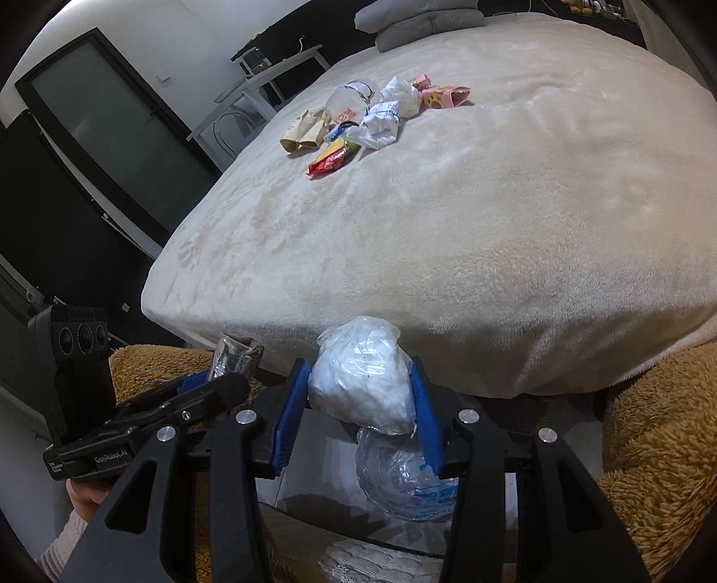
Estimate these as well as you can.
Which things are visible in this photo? The photo shows a bed with a light cover, several crumpled wrappers and bags, folded grey bedding, a door, a table, and black gripper arms with blue pads.
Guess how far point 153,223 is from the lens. 117.3 centimeters.
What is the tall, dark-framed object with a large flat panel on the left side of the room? It is a door with what appears to be a frosted glass panel.
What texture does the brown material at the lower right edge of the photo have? The brown material has a fluffy, shaggy texture.
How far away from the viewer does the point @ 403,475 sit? 49.1 centimeters.
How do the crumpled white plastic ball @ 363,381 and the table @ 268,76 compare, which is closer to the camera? The crumpled white plastic ball.
